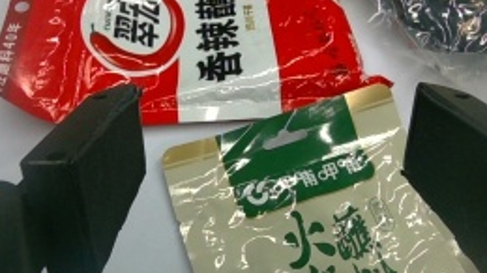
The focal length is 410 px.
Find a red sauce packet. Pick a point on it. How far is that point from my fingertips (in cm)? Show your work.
Where the fingertips would meet: pixel (268, 111), depth ~ 10.8 cm
Red sauce packet: pixel (216, 30), depth ~ 25.9 cm
Forward = object depth - fingertip depth = 25.9 - 10.8 = 15.1 cm
Right of the fingertips ~ -2.7 cm
Down from the fingertips ~ -5.8 cm
Distance = sqrt(forward**2 + right**2 + down**2) = sqrt(15.1**2 + (-2.7)**2 + (-5.8)**2) = 16.4 cm
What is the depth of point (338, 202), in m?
0.20
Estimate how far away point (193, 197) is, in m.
0.20
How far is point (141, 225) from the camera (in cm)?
19.3
